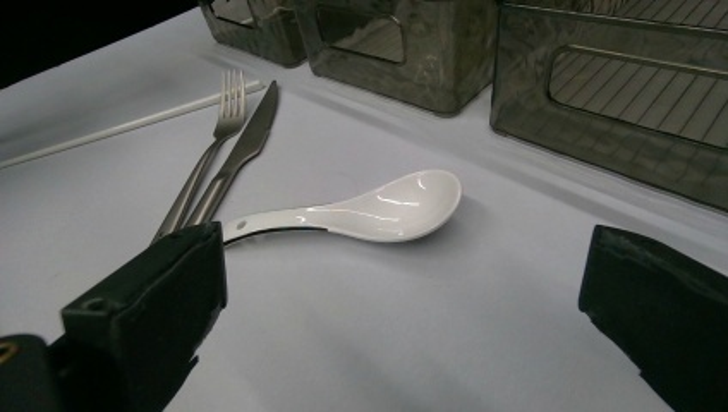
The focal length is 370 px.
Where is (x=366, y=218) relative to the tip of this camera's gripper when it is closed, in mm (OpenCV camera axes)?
(-7, 0, 85)

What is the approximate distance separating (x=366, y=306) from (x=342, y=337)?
0.017m

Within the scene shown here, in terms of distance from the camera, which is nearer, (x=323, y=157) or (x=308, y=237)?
(x=308, y=237)

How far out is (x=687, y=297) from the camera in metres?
0.060

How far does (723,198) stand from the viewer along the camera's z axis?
0.162 metres

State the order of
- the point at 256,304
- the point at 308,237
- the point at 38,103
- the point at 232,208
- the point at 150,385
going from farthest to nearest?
the point at 38,103, the point at 232,208, the point at 308,237, the point at 256,304, the point at 150,385

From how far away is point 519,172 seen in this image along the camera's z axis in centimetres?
20.4

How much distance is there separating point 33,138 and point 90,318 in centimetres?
40.0

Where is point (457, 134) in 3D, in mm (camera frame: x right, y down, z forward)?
(59, -45, 235)

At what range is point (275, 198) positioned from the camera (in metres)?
0.226

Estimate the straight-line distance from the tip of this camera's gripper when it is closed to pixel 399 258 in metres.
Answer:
0.071

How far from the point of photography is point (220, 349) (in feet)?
0.540

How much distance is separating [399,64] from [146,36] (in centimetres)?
41.0

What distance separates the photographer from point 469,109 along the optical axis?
0.824ft

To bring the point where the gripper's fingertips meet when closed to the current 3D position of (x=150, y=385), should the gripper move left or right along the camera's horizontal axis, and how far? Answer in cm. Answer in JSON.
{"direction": "left", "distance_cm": 4.5}

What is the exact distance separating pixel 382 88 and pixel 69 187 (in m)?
0.243

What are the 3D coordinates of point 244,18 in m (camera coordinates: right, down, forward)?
(-0.113, -0.178, 0.352)

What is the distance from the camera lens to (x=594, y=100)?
0.759 ft

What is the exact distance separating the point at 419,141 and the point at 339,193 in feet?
0.207

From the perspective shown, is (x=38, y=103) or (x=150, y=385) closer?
(x=150, y=385)

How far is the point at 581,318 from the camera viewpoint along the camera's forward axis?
5.72 inches

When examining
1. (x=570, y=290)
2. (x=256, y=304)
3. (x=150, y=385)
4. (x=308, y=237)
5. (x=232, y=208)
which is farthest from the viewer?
(x=232, y=208)

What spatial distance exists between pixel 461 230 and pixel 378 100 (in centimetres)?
13.5

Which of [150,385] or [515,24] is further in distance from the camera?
[515,24]

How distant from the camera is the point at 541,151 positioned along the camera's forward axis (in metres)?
0.212

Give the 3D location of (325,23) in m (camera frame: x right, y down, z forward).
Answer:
(-0.028, -0.135, 0.274)

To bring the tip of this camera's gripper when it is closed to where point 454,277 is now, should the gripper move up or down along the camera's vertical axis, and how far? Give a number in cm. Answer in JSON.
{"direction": "down", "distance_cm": 2.6}
